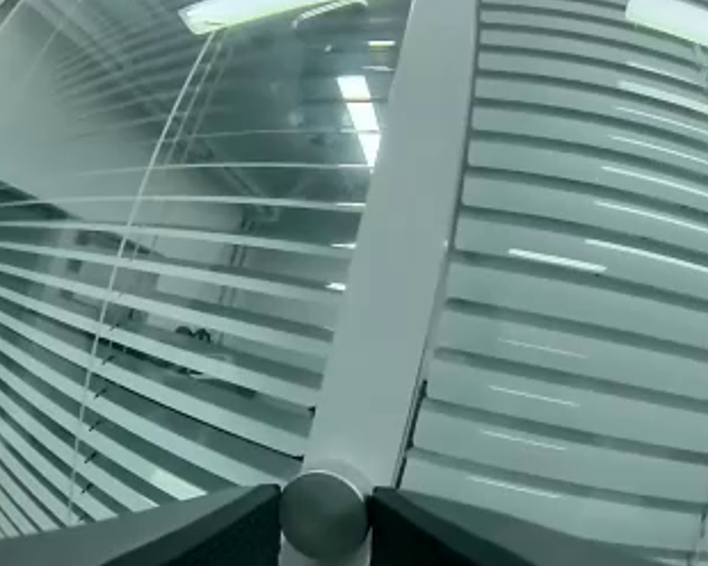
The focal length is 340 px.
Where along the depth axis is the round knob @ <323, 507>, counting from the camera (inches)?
roughly 3.7 in

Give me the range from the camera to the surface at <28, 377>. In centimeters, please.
roughly 20.3 cm

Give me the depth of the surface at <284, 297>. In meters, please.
roughly 0.163 m

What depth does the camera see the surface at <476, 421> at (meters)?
roughly 0.124 m

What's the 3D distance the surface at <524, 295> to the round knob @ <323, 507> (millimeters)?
roughly 110 mm

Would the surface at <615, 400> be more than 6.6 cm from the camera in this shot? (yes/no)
yes

